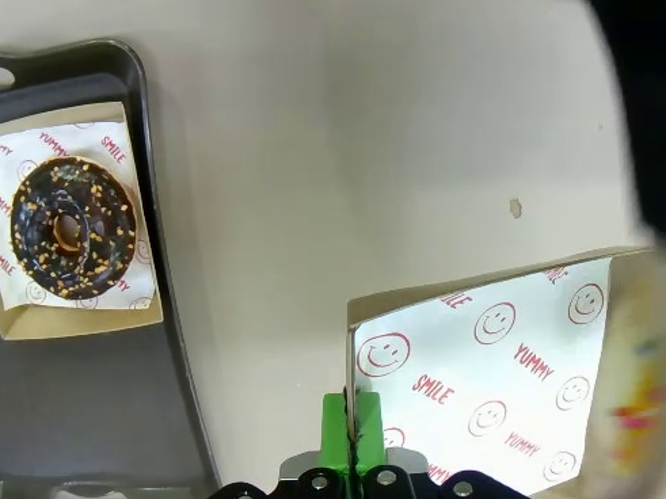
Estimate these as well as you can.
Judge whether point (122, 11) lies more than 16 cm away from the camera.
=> yes
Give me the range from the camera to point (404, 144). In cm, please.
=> 33 cm
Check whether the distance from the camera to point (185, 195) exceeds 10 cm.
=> yes
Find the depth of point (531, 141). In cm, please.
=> 34 cm
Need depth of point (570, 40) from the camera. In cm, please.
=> 31 cm
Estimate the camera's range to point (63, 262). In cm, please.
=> 28 cm
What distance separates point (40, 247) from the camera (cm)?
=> 28 cm
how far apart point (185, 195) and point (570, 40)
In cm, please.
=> 30 cm
